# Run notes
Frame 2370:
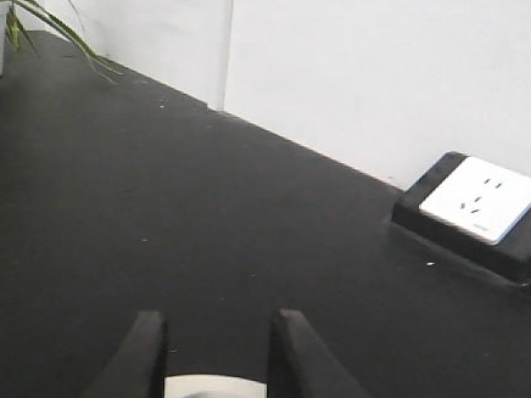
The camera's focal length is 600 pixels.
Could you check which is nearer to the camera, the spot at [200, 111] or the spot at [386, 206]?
the spot at [386, 206]
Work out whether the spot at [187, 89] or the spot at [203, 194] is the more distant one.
the spot at [187, 89]
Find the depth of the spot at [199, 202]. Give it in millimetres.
662 mm
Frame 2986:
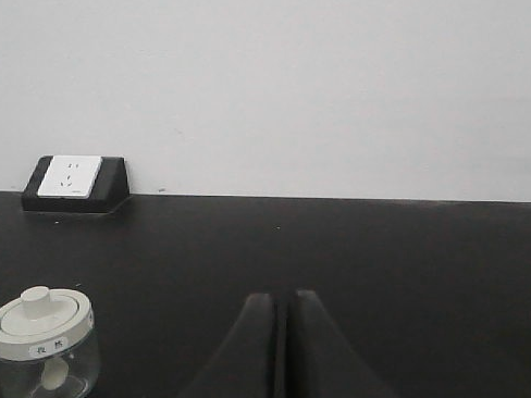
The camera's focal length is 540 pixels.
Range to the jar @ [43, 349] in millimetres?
425 mm
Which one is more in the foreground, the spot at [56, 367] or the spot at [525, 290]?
the spot at [56, 367]
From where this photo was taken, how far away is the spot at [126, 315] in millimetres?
602 mm
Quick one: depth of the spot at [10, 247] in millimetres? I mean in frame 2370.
530 mm
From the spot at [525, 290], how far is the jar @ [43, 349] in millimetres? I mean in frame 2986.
517 mm
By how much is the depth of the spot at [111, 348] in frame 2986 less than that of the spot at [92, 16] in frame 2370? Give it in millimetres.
754 mm
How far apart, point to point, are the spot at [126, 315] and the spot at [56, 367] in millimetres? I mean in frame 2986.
166 mm
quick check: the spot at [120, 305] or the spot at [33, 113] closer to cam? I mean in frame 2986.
the spot at [120, 305]
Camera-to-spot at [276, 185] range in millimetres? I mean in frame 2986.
922 mm
